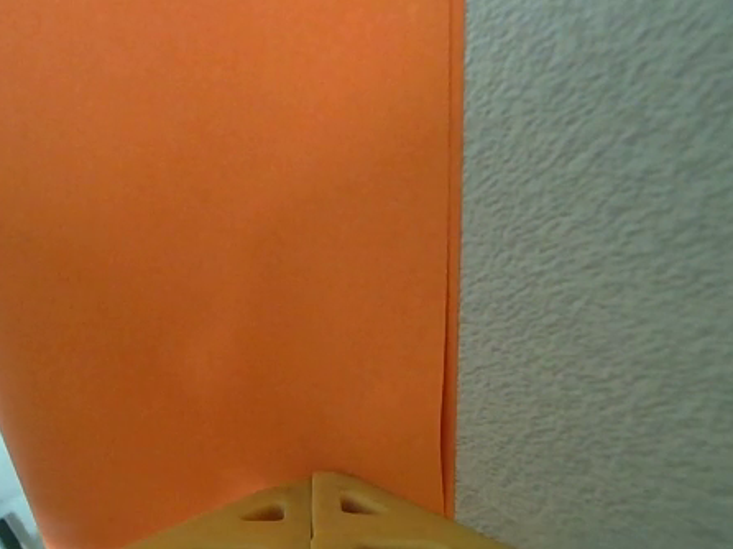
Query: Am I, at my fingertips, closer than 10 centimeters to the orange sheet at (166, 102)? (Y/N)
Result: Y
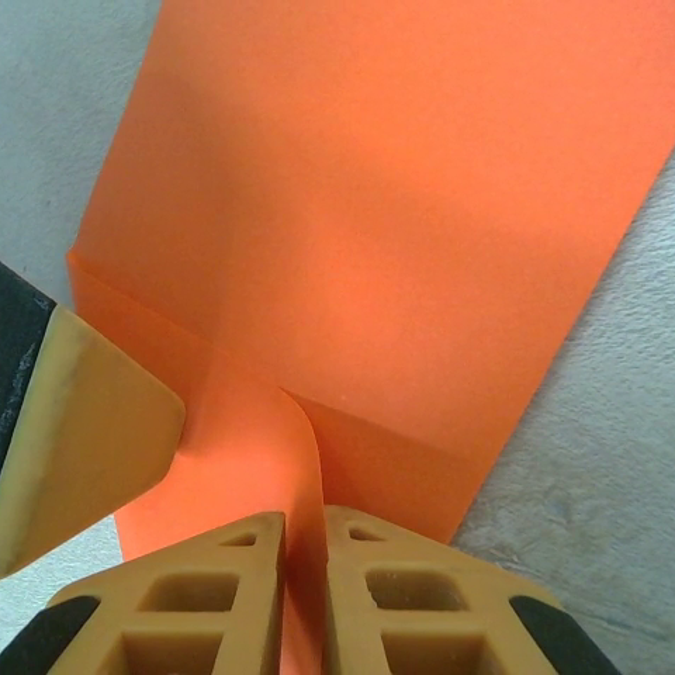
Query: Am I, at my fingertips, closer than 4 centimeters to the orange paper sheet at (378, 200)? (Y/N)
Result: N
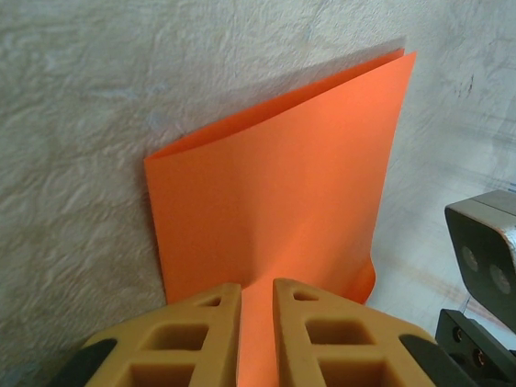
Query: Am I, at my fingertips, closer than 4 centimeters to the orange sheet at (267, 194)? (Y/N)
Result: Y
